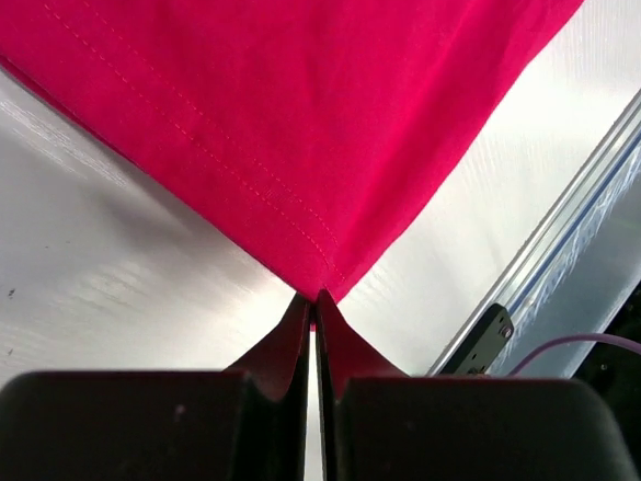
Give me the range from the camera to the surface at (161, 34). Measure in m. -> Depth: 0.116 m.
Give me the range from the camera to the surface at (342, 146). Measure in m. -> Depth: 0.168 m.
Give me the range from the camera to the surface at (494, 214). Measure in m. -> Depth: 0.300 m.
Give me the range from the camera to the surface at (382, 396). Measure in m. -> Depth: 0.033 m.
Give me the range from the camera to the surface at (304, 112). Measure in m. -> Depth: 0.152 m.
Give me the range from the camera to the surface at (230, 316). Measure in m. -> Depth: 0.179 m.
